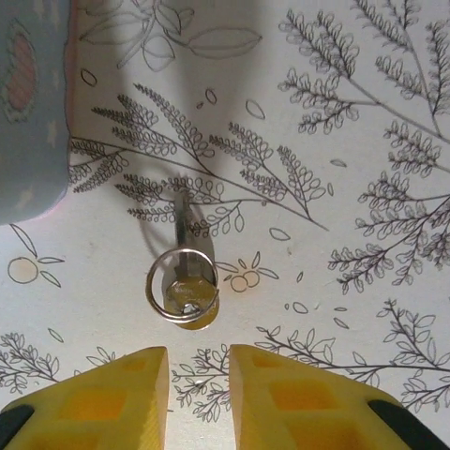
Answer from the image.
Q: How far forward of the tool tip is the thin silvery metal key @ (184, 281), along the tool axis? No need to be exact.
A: about 2 cm
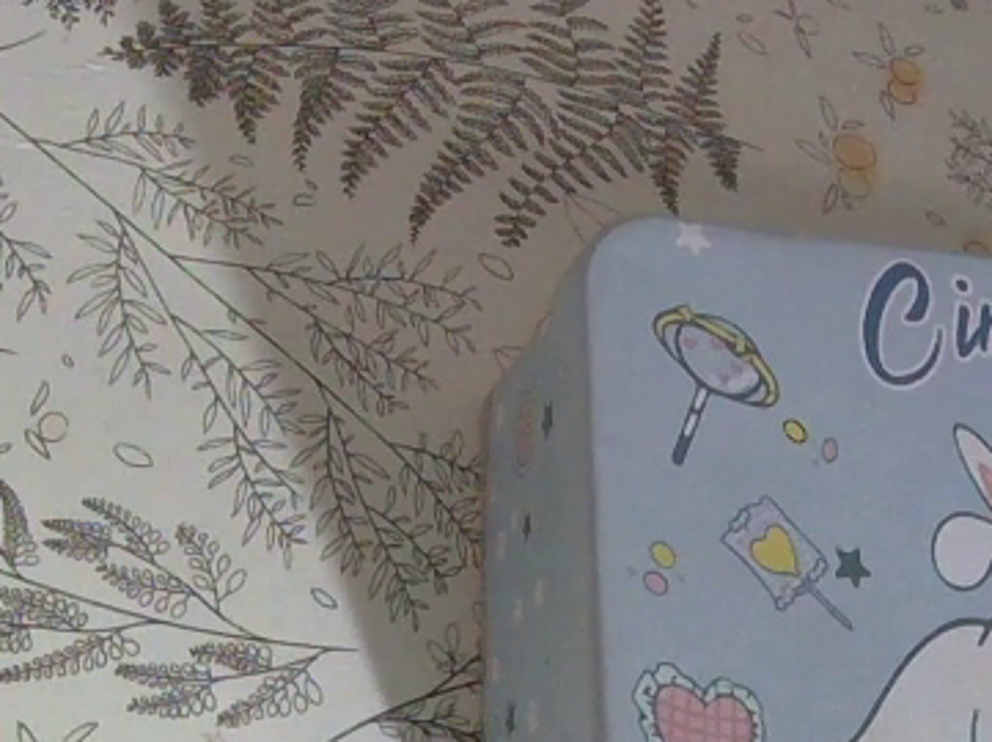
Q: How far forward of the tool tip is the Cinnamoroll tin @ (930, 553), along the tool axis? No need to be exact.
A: about 6 cm
